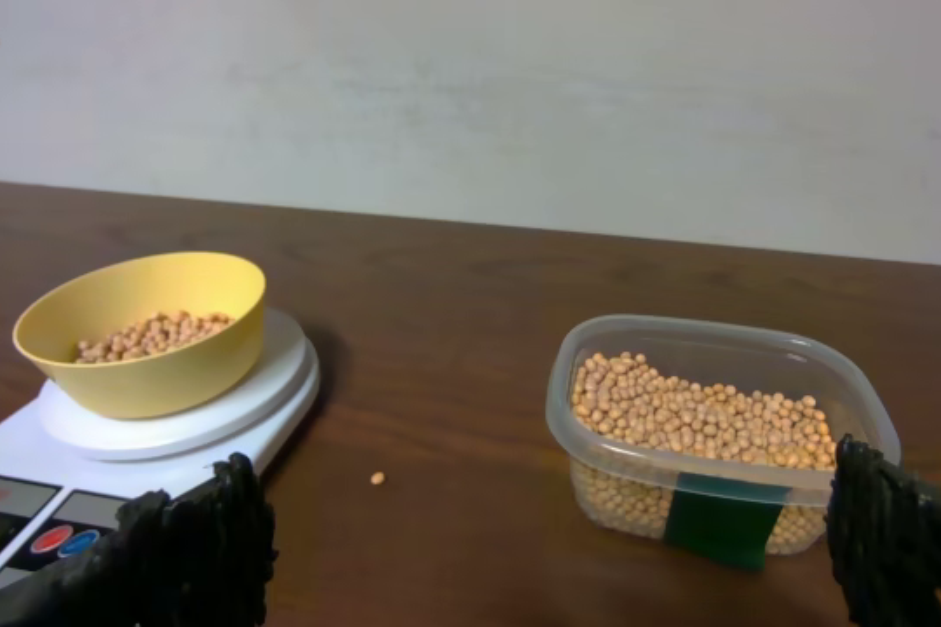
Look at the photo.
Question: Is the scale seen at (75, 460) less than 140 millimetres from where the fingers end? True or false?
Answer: False

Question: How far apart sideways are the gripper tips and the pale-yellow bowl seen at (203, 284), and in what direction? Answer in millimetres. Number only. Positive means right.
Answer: -212

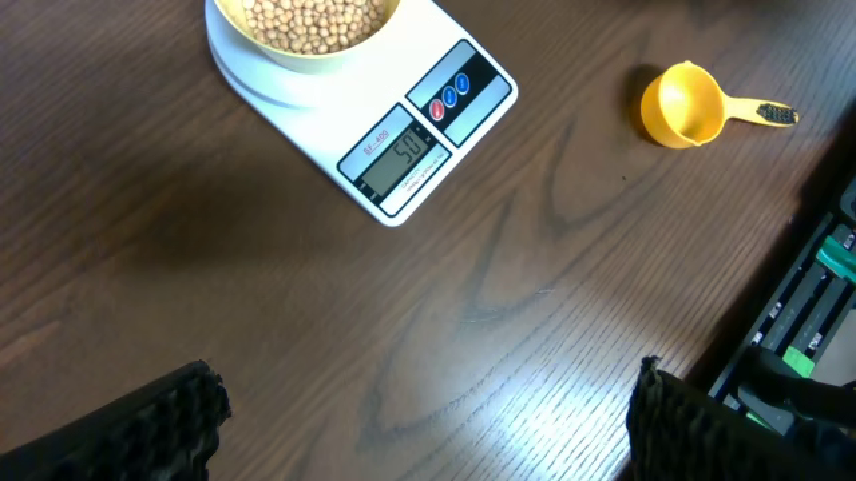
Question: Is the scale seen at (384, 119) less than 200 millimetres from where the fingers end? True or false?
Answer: False

